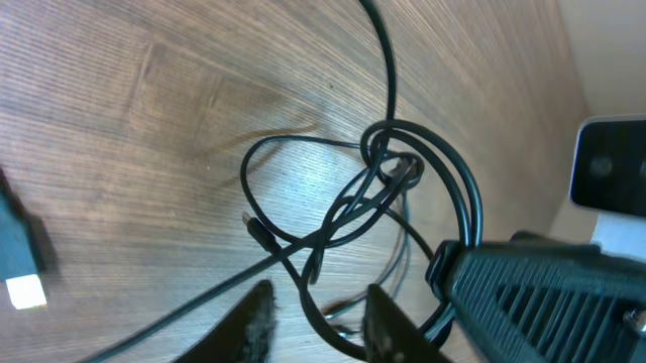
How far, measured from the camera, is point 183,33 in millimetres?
162

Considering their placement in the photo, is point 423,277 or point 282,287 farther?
point 423,277

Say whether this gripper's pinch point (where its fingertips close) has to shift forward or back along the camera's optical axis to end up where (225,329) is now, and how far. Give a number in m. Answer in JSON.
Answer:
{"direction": "back", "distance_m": 0.031}

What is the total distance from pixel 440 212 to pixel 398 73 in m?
0.20

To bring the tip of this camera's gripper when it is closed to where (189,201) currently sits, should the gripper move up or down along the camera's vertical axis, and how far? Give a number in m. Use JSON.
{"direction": "up", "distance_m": 0.023}

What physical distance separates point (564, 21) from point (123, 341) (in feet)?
2.06

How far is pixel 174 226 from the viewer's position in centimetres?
19.0

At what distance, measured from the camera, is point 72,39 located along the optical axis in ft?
0.45

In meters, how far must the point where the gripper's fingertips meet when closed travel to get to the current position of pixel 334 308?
0.24

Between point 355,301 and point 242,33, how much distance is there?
0.884 feet

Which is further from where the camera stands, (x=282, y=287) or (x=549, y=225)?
(x=549, y=225)

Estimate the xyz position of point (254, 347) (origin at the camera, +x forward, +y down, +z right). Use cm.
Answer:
(7.1, 3.6, -1.5)

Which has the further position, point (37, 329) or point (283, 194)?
point (283, 194)

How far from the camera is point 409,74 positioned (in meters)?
0.28

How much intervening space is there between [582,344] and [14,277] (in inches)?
8.91

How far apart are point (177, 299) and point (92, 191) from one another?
0.09 meters

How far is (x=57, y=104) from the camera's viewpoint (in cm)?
14.0

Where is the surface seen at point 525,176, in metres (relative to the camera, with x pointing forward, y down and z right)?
(0.560, -0.010, 0.347)

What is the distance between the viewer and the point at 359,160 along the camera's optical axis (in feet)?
0.90

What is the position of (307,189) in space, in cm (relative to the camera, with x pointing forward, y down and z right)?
(24.8, 0.5, -1.2)

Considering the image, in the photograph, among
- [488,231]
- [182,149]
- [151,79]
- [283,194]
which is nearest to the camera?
[151,79]

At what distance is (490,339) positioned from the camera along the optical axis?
0.324ft

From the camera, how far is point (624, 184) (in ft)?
0.45

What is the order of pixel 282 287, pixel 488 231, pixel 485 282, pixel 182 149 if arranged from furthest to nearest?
1. pixel 488 231
2. pixel 282 287
3. pixel 182 149
4. pixel 485 282

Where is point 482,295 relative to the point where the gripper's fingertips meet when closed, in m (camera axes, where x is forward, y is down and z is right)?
(0.002, 0.000, 0.049)

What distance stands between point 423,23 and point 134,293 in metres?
0.29

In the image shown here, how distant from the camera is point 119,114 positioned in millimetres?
155
